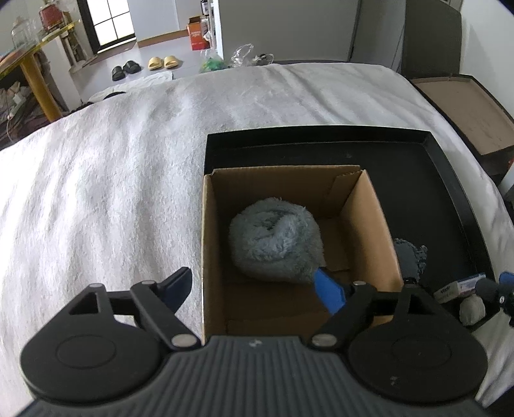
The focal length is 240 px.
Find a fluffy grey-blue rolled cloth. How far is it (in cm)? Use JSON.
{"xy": [275, 240], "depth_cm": 19.4}
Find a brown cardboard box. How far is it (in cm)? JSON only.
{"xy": [372, 225], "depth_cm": 20.0}
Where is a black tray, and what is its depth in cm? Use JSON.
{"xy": [450, 192], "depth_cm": 30.9}
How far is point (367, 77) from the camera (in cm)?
50.2
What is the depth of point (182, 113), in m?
0.436
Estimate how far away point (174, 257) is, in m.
0.271
